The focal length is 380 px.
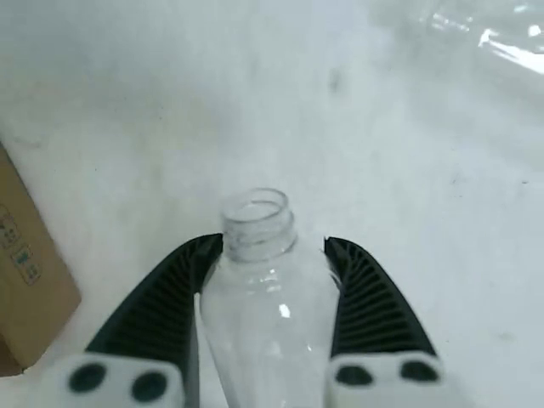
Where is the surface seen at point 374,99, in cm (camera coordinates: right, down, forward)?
(4.2, -4.7, 17.2)

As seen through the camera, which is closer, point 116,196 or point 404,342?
point 404,342

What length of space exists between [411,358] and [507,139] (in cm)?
13.9

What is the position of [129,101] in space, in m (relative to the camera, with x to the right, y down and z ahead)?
(-0.069, -0.047, 0.177)

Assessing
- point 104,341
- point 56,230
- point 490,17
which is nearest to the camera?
point 104,341

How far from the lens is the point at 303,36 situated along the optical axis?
163 millimetres

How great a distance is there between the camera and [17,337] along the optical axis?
181 millimetres

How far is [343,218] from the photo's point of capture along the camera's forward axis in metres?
0.197

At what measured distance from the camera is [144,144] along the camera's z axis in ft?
0.610

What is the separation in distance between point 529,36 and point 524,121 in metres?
0.036

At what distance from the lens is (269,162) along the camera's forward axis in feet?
0.612

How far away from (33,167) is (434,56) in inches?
7.77

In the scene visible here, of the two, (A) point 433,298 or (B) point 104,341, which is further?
(A) point 433,298

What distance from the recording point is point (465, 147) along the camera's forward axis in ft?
0.587

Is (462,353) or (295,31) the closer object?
(295,31)

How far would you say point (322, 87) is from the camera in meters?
0.171

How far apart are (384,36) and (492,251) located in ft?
0.404

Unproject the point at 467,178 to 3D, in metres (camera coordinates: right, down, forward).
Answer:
(0.090, -0.012, 0.185)

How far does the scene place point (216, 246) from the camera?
13.0 cm

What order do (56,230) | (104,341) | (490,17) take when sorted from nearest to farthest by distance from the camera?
(104,341) < (490,17) < (56,230)

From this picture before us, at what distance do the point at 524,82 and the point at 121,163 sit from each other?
188 mm

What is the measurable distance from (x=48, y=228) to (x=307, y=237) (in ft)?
0.457

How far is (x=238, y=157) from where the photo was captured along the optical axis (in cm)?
18.6
